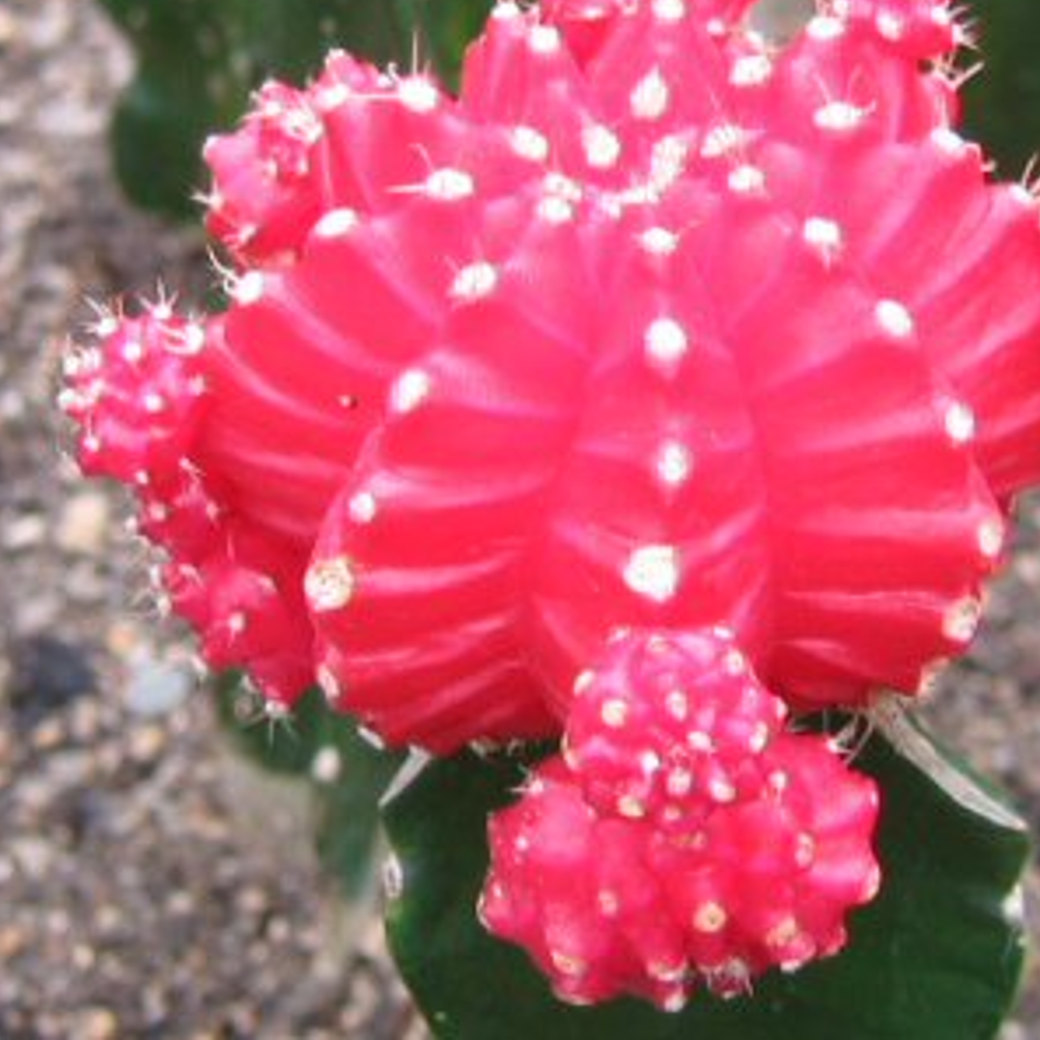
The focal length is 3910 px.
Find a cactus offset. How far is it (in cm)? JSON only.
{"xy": [684, 842], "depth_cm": 19.8}
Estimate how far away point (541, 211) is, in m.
0.21
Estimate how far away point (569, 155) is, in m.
0.22
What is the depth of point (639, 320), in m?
0.20
